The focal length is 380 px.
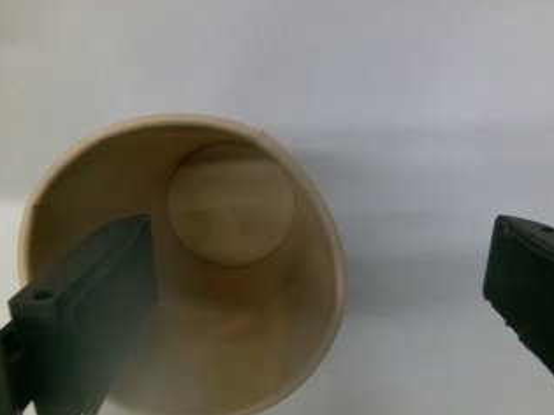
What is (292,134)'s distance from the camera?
161 mm

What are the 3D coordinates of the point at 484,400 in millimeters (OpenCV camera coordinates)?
(105, 97, 189)

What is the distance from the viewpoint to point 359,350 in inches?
7.27

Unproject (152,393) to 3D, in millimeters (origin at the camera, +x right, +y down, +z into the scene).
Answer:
(-29, 44, 90)

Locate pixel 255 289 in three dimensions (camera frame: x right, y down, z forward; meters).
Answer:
(-0.008, 0.031, 0.145)

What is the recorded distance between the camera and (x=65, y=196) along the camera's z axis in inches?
3.65

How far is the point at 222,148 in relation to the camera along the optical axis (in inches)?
6.30

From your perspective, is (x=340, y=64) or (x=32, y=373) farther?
(x=340, y=64)

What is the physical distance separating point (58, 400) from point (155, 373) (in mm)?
38

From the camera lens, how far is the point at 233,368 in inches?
4.21

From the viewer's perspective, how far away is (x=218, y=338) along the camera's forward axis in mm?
121

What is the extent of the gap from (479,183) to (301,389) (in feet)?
0.425

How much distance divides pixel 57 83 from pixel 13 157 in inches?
1.51

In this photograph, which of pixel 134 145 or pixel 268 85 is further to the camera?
pixel 268 85

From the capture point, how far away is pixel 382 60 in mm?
153

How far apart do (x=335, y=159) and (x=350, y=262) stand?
48mm

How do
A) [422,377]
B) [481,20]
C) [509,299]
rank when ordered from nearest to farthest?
1. [509,299]
2. [481,20]
3. [422,377]

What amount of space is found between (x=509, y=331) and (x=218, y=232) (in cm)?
14.6

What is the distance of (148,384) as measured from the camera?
92 mm

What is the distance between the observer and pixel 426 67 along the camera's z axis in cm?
15.3

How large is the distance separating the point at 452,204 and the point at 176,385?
0.132m

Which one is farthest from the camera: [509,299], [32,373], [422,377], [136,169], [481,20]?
[422,377]

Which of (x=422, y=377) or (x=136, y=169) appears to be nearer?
(x=136, y=169)
